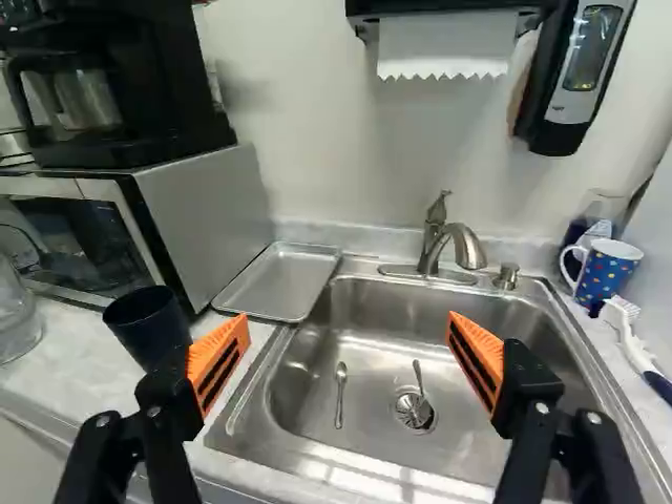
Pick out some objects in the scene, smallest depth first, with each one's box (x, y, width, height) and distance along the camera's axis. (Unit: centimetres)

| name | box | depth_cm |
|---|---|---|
| dark blue cup | [103, 286, 89, 87] | 33.7 |
| paper towel dispenser | [514, 0, 121, 156] | 40.5 |
| metal faucet | [417, 191, 70, 84] | 42.3 |
| black coffee maker | [0, 0, 236, 168] | 43.2 |
| silver microwave | [0, 145, 273, 168] | 48.4 |
| blue polka dot mug | [560, 238, 84, 71] | 49.7 |
| stainless steel sink | [206, 257, 463, 246] | 60.3 |
| metal spoon | [335, 361, 13, 68] | 66.4 |
| metal tray | [211, 242, 130, 81] | 66.5 |

